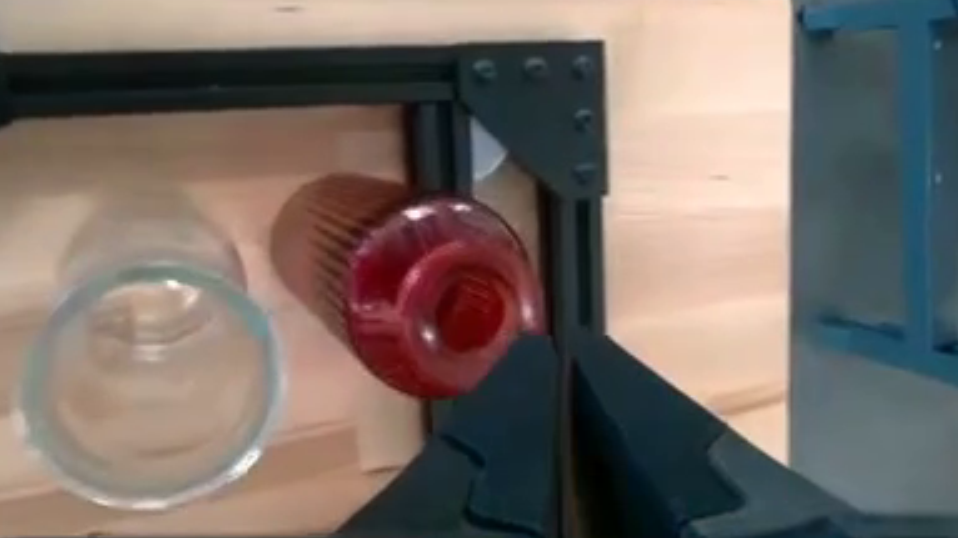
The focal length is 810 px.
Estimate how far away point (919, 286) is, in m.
1.289
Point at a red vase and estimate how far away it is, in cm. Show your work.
Position in the image: (428, 296)
Edges: (341, 337), (479, 203)
Apparent size = √((479 - 341)² + (337 - 203)²) = 192 px
Actual size ≈ 4.6 cm
Distance = focal length · actual size / apparent size = 810 · 4.6 / 192 = 19.4 cm
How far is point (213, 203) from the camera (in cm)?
28.5
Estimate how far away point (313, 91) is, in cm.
27.5
